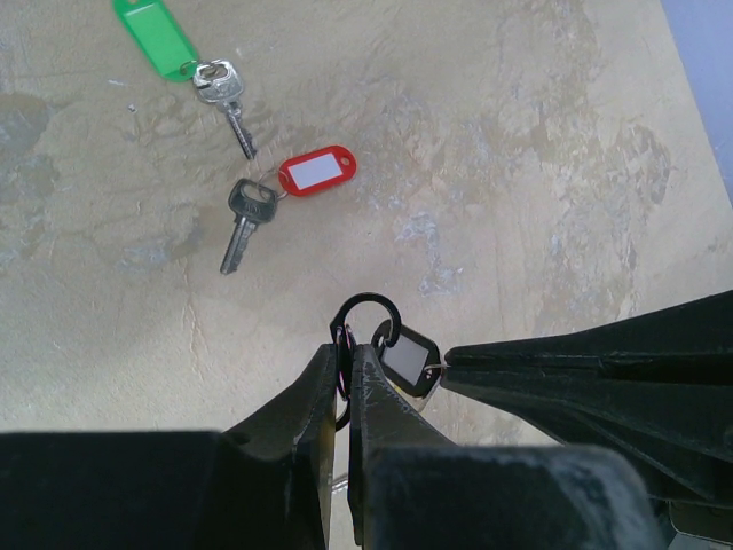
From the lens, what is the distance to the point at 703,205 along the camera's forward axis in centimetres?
44.3

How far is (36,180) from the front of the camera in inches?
7.74

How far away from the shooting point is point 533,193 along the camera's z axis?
335 millimetres

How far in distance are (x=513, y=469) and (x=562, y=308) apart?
0.35m

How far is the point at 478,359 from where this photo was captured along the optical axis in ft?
0.45

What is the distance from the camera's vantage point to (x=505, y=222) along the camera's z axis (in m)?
0.32

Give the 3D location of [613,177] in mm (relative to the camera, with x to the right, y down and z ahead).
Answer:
(206, -87, 378)

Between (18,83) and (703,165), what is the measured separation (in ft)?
1.80

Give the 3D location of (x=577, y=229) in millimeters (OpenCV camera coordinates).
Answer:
(166, -40, 358)

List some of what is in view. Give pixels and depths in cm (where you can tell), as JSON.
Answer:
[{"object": "black keyring", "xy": [369, 309]}, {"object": "desk", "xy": [527, 172], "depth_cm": 33.2}, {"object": "red-tagged key", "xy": [245, 220], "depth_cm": 23.8}, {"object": "green-tagged key", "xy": [225, 87], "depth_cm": 23.2}, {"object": "dark tag", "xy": [407, 360], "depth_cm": 16.0}]

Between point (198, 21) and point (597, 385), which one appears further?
point (198, 21)

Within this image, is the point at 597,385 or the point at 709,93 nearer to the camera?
the point at 597,385

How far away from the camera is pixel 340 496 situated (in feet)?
0.15

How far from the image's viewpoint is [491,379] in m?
0.13

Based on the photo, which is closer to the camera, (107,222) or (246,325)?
(107,222)

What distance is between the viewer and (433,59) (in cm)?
29.4

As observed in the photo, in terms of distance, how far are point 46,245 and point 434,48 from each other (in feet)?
0.83

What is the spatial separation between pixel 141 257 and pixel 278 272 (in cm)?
6.9
